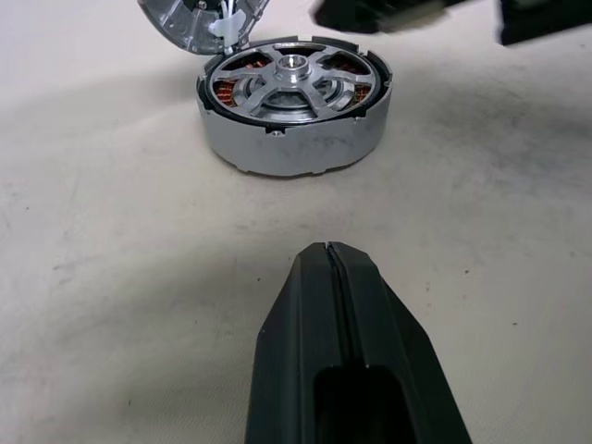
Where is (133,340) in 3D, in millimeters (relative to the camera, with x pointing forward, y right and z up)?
(117, -52, -38)

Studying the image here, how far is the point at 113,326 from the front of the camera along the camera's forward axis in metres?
0.121

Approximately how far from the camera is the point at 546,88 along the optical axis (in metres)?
0.210

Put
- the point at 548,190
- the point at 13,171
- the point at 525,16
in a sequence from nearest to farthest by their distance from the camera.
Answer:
the point at 525,16 < the point at 548,190 < the point at 13,171

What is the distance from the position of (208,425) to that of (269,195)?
0.305ft

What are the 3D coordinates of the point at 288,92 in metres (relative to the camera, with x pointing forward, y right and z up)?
(0.177, -0.003, 0.063)

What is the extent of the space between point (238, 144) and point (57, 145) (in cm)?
10.8

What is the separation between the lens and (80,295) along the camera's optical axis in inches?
5.11

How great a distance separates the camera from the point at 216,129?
164 millimetres

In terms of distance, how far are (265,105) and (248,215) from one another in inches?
2.10

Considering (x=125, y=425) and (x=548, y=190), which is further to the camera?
(x=548, y=190)

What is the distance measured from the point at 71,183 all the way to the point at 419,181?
0.529ft

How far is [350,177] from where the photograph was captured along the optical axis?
16.8 centimetres

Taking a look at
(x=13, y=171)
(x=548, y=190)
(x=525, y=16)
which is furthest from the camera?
(x=13, y=171)

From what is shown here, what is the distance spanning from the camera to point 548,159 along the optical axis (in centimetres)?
16.9

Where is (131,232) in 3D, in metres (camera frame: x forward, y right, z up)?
(0.149, -0.066, -0.004)

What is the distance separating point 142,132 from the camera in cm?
20.0

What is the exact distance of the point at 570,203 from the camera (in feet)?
0.490

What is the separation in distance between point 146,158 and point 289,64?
0.087 metres

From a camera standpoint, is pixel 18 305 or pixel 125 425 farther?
pixel 18 305

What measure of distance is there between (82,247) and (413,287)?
128mm

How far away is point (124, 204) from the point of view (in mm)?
160

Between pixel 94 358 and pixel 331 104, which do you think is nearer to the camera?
pixel 94 358
